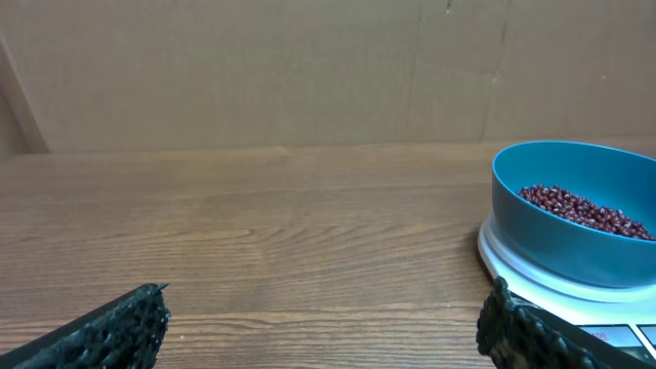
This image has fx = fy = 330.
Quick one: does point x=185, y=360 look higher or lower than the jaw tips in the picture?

Lower

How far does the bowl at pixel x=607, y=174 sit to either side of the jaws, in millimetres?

283 mm to the right

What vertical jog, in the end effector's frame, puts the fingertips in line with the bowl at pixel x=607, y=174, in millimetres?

65 mm down

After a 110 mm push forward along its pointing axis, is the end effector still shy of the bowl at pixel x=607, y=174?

Yes

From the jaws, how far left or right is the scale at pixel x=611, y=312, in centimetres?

22.3 cm to the right

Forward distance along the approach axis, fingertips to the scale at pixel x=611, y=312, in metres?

0.120 m

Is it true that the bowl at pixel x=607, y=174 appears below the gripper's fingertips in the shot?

No

